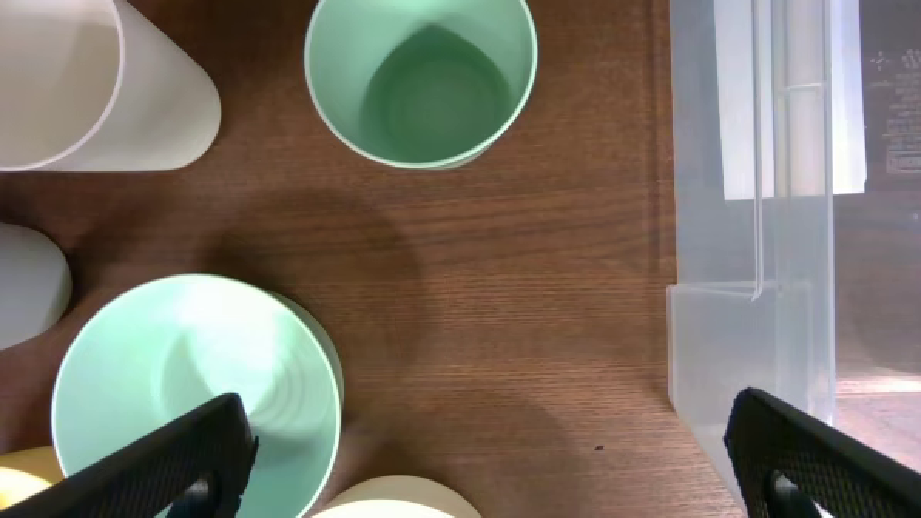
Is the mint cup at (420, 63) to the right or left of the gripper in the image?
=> left
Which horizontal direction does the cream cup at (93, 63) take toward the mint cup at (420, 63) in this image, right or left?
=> right
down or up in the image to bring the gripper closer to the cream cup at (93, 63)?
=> up
